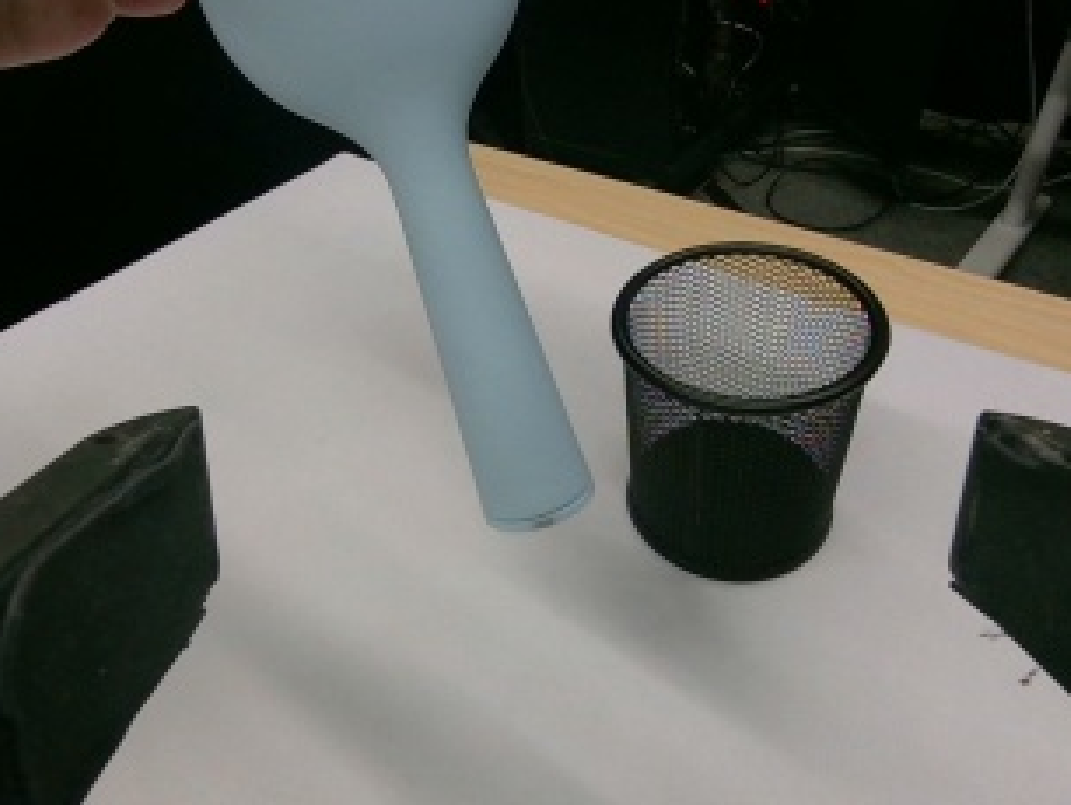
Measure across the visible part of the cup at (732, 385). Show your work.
True size ≈ 12.6 cm
Endpoints: (675, 564), (776, 248)
Apparent size = √((776 − 675)² + (564 − 248)²) = 332 px
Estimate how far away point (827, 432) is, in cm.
24.2
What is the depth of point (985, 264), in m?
1.41
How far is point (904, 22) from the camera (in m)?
1.48
